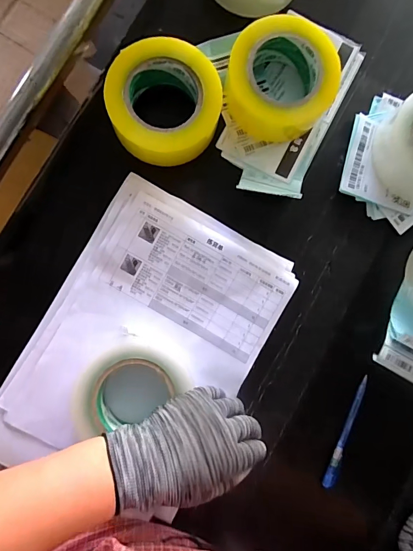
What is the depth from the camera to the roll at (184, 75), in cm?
40.4
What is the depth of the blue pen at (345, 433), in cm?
43.2
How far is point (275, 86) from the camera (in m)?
0.394
